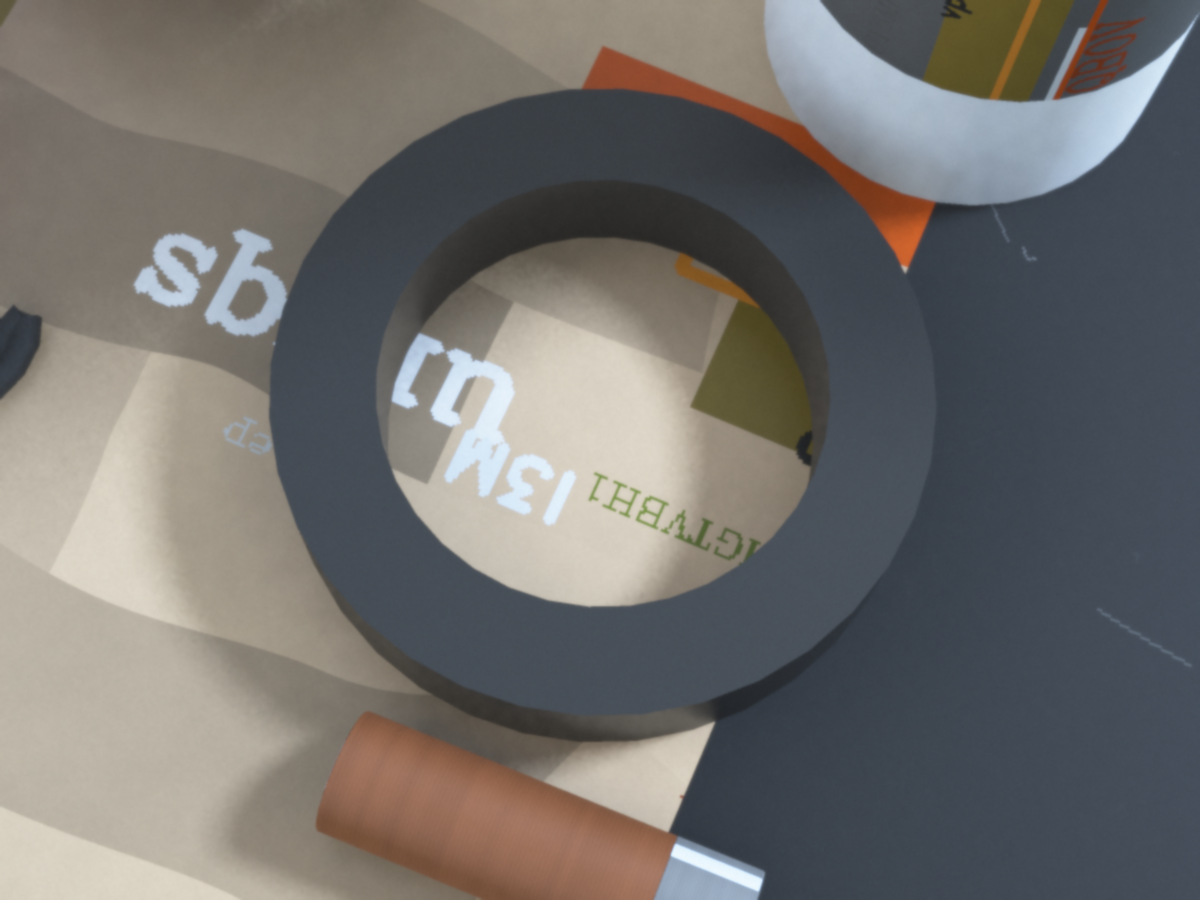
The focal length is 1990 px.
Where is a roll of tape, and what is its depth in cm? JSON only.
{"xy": [670, 202], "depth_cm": 34.9}
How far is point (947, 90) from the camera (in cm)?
33.3
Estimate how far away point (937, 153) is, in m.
0.354
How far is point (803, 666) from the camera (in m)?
0.335
